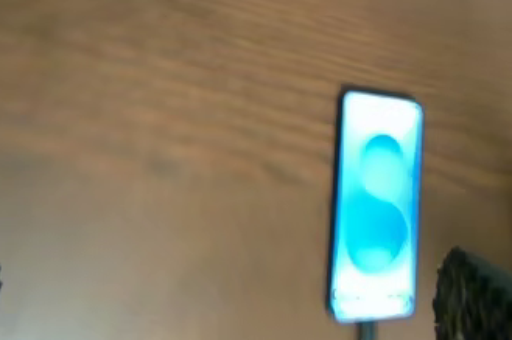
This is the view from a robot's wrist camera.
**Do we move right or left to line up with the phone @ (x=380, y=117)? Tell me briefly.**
In this image, the phone @ (x=380, y=117) sits on the gripper's right.

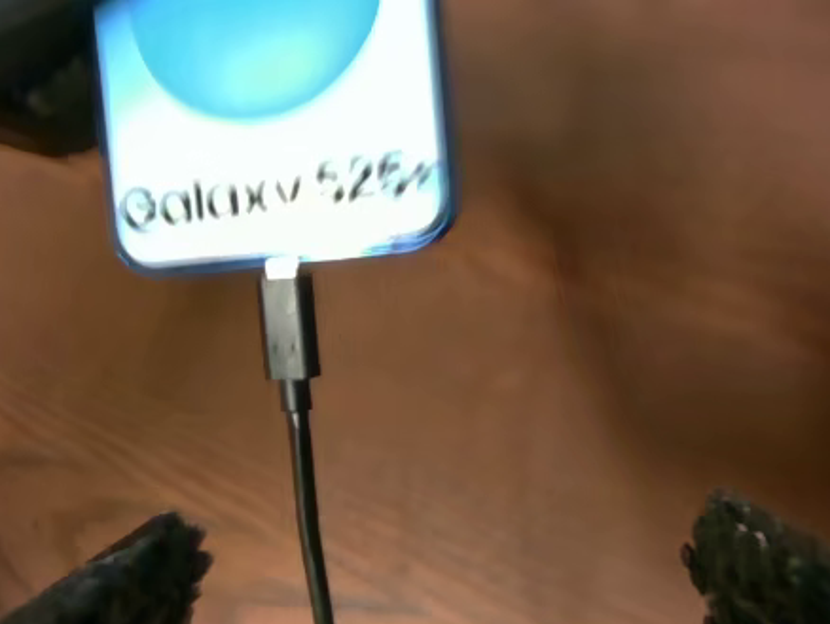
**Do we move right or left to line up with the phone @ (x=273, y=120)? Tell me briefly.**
In this image, the phone @ (x=273, y=120) sits on the gripper's left.

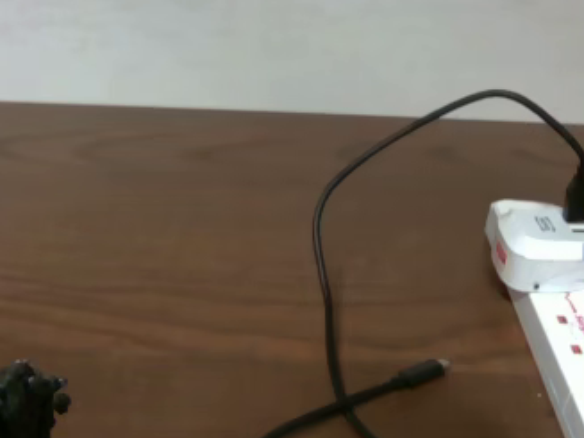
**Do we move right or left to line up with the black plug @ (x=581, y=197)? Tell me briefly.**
In this image, the black plug @ (x=581, y=197) sits on the gripper's right.

